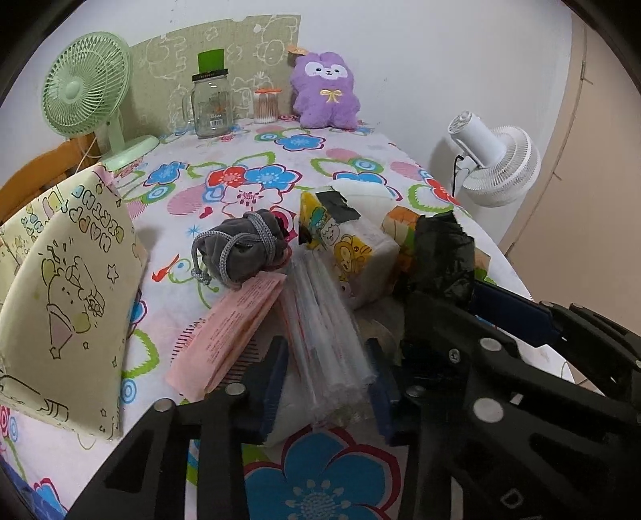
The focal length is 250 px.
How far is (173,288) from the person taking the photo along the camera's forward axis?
158mm

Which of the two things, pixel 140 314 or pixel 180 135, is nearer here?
pixel 140 314

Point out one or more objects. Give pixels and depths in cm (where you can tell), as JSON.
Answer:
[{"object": "pink paper sleeve", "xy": [228, 332], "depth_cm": 12.3}, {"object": "crumpled black plastic bag", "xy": [440, 251], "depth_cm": 9.5}, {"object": "grey drawstring pouch", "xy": [244, 248], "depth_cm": 14.1}, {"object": "cartoon-printed tissue pack", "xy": [353, 248], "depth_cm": 12.5}, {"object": "table", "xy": [280, 159], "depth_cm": 30.3}, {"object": "cream gift bag", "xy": [67, 296]}]

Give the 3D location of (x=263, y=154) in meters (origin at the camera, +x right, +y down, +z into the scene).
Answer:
(-0.086, -0.181, 0.316)

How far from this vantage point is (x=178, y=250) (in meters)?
0.183

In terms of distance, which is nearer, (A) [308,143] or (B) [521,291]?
(B) [521,291]

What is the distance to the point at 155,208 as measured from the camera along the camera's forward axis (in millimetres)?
224

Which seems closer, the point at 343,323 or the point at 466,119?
the point at 343,323

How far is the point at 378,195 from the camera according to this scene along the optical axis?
209 mm

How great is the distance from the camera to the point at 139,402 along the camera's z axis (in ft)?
0.335

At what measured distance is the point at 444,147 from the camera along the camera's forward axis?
2.120 ft

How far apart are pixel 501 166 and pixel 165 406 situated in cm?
73.7

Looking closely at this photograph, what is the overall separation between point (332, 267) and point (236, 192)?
16.7cm

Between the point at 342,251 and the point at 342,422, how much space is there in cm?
8.9

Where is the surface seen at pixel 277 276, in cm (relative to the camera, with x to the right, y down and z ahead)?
(-2.7, -0.2, 14.4)

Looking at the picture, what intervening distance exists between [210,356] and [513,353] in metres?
0.133

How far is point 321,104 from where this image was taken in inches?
15.09

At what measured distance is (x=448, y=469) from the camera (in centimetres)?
3.8
